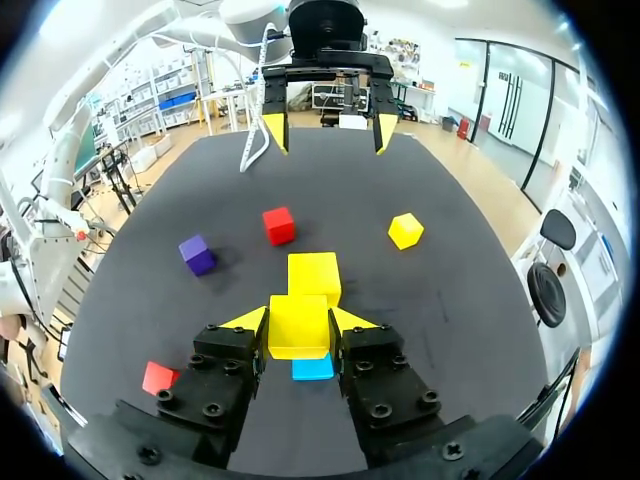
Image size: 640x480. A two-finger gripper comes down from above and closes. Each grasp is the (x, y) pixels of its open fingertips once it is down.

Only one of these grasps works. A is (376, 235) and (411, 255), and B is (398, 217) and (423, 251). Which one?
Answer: B

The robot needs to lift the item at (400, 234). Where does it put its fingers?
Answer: [[373, 230], [432, 243]]

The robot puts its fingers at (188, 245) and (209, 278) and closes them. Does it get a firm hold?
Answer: Yes

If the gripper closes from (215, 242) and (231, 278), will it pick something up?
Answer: No

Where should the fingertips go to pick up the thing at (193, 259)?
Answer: [[182, 270], [217, 248]]

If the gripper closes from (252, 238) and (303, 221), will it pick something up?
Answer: Yes

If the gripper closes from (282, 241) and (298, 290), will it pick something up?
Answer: No

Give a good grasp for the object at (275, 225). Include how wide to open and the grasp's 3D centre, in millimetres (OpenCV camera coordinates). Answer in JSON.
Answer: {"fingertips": [[258, 236], [298, 225]], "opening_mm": 52, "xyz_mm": [-34, -2, 261]}

